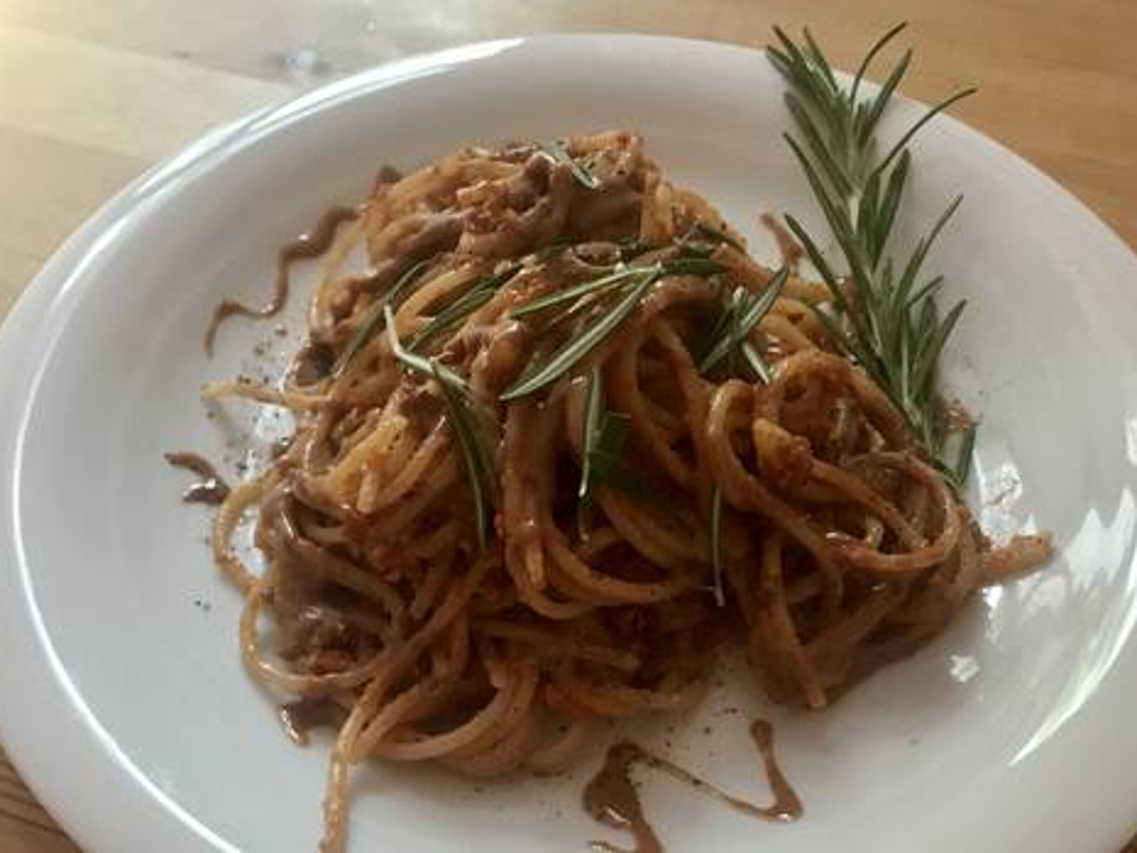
Q1. How far from the camera would you say point (502, 724) is, in millimeters?
A1. 413 millimeters.

Q2. Could you tell me how far apart the rosemary sprig at (864, 235) and point (967, 450) really are, in millimeters?
A2. 54 millimeters.

Q3. Compare the depth of point (162, 111) and point (125, 575); which is closer to the camera?
A3. Point (125, 575).

Q4. What depth does the camera see the rosemary sprig at (864, 235) at, in millimeters?
A4. 471 millimeters.

Q5. I'd like the distance from the camera to point (967, 450). Measure in millimeters.
A5. 445 millimeters.

